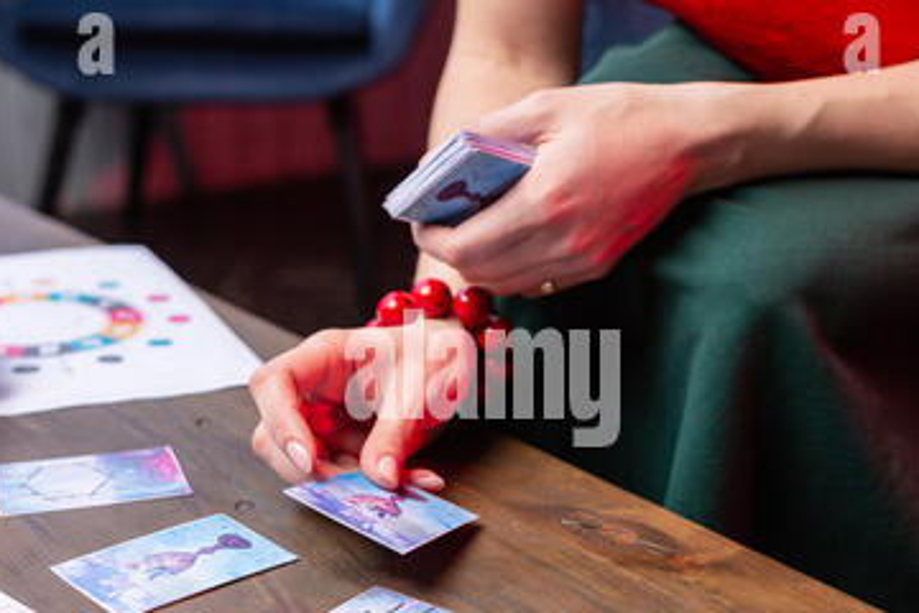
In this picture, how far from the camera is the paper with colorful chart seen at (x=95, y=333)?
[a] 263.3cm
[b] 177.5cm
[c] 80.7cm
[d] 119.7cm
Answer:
d
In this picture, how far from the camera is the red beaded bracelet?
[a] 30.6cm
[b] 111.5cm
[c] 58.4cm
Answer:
b
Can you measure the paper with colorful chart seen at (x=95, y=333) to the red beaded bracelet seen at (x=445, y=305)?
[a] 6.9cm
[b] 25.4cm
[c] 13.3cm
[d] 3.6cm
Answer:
b
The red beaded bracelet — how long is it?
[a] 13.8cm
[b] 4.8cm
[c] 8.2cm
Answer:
c
